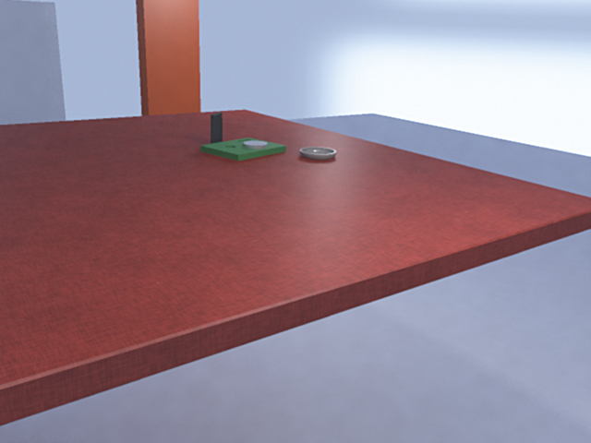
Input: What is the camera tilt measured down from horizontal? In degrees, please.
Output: roughly 19°
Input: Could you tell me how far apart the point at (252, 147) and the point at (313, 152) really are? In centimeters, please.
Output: roughly 11 centimeters
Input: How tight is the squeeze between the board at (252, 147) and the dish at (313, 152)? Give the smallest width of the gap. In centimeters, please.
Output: roughly 3 centimeters
